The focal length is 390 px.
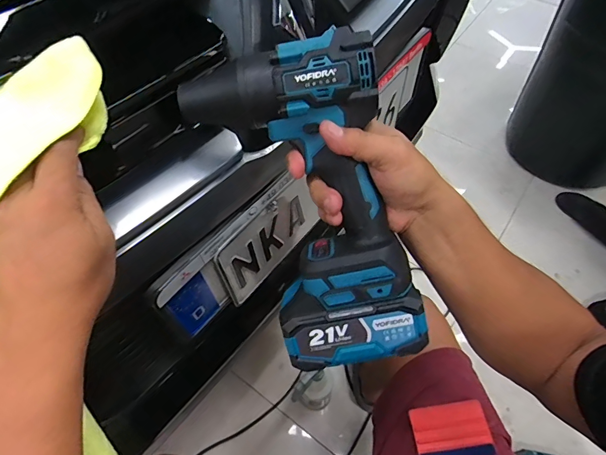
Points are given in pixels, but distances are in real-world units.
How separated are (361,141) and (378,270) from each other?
0.324 feet

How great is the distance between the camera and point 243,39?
34.9 centimetres

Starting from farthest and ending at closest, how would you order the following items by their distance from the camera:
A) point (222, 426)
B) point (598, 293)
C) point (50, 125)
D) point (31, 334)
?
point (598, 293) → point (222, 426) → point (50, 125) → point (31, 334)

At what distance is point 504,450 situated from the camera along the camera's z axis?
0.54m

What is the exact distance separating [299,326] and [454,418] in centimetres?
36.5

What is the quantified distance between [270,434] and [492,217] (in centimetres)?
95.4

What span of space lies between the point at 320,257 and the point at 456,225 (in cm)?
12.0

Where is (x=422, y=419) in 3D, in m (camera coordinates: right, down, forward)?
(0.169, 0.272, 0.558)

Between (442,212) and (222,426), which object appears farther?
(222,426)

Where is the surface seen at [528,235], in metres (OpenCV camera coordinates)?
(0.730, 0.027, 1.278)

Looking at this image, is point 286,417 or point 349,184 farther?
point 286,417

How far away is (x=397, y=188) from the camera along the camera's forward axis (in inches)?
11.78

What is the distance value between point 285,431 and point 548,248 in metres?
0.97

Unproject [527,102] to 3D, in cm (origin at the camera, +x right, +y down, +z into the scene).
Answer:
(70.4, -39.0, 123.5)

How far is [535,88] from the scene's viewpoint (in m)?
1.17

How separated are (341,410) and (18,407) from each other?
931 millimetres

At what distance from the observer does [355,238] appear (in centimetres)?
32.1

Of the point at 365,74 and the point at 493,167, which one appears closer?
the point at 365,74

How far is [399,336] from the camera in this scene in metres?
0.32

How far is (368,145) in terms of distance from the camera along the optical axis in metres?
0.28

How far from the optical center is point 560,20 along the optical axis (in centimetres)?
111.5

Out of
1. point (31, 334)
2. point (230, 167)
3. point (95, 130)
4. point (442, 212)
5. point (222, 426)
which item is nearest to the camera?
point (31, 334)

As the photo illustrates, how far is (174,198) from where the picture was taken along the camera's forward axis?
1.285 ft
